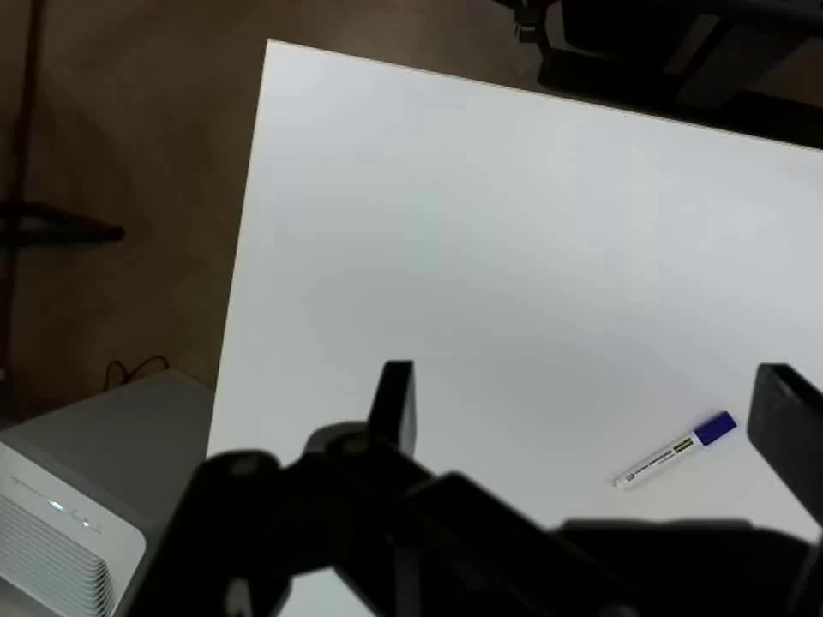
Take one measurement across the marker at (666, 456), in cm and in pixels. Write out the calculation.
Actual size ≈ 13.5 cm
Endpoints: (616, 486), (732, 418)
Size in pixels = √((732 - 616)² + (486 - 418)²) = 134 px
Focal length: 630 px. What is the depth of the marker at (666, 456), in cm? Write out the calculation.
Depth = focal length × actual size / size in pixels = 630 × 13.5 / 134 = 63.5 cm
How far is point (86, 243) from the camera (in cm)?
165.2
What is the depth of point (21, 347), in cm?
174.2
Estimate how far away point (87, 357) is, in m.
1.71
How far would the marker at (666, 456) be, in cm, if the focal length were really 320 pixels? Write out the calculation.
Depth = focal length × actual size / size in pixels = 320 × 13.5 / 134 = 32.2 cm
